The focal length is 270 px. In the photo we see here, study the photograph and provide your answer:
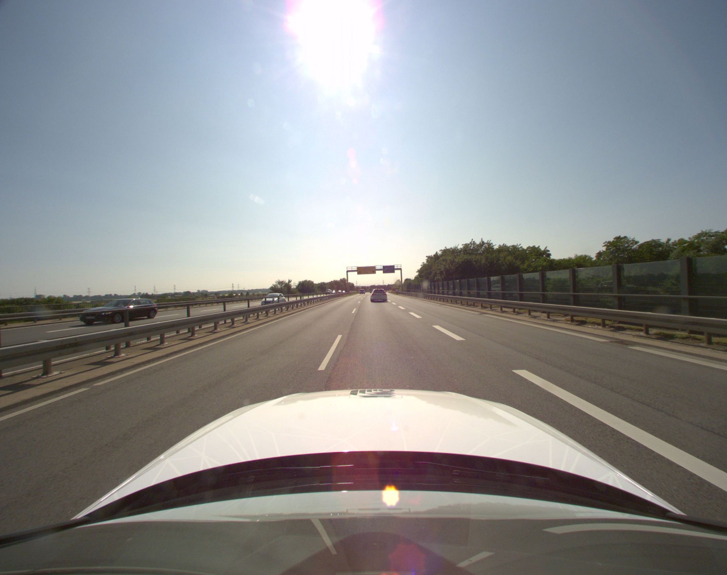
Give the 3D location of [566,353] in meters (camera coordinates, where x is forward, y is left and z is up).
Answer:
(6.04, -4.38, -1.48)

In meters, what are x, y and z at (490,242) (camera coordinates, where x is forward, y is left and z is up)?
(66.15, -29.74, 10.47)

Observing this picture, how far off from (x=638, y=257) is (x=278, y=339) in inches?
3433

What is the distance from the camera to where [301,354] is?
6.48 meters

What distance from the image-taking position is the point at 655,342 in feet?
21.6

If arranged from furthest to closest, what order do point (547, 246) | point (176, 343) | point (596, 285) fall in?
point (547, 246)
point (596, 285)
point (176, 343)

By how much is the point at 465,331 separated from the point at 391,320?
175 inches

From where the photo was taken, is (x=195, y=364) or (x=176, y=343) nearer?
(x=195, y=364)

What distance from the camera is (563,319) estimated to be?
10.9 metres

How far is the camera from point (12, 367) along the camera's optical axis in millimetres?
4052

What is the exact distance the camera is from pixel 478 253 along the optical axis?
225 ft

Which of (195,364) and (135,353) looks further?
(135,353)

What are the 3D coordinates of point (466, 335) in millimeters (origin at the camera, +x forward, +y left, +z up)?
(8390, -3005, -1521)

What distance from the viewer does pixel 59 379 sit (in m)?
4.66

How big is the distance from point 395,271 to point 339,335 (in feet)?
223

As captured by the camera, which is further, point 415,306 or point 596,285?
point 596,285

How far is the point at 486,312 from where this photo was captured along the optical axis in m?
16.1

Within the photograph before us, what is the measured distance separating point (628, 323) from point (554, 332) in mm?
2685

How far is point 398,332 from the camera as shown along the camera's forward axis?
9521 millimetres

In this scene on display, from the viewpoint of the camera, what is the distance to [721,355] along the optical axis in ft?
17.5

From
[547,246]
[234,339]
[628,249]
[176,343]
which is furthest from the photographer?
[547,246]

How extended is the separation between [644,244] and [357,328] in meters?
86.2

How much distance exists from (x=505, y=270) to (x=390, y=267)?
30166 millimetres
